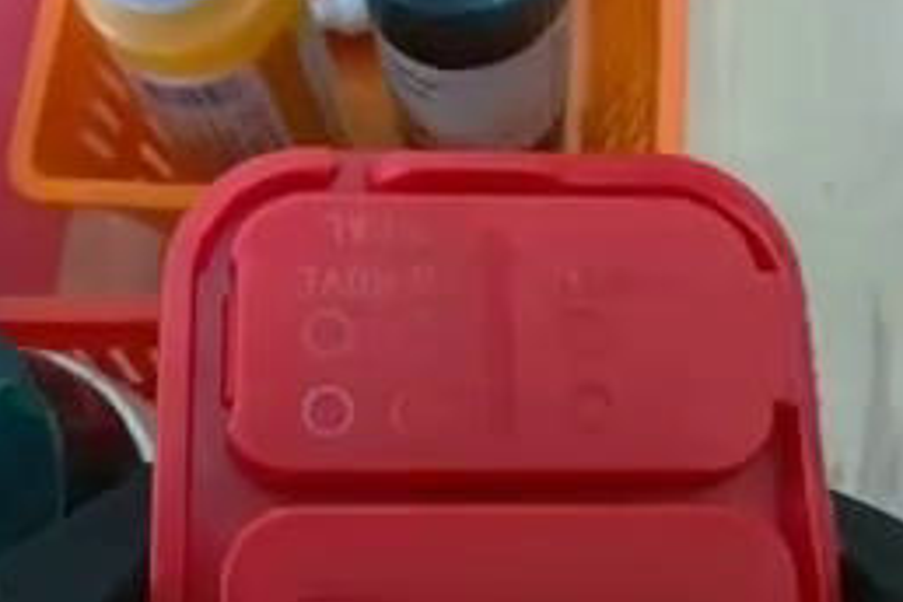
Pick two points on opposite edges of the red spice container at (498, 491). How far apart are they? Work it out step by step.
Real span ≈ 4.7 cm
Edge pixels: (155, 530), (834, 530)
Apparent span = 834 - 155 = 679 px
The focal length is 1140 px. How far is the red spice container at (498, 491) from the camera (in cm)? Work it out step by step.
Distance = focal length · real span / apparent span = 1140 · 4.7 / 679 = 7.9 cm
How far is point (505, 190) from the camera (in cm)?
8.3
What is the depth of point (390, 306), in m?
0.077
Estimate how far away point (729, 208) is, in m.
0.082
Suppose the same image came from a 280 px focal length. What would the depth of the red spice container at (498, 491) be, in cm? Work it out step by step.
Distance = focal length · real span / apparent span = 280 · 4.7 / 679 = 1.9 cm
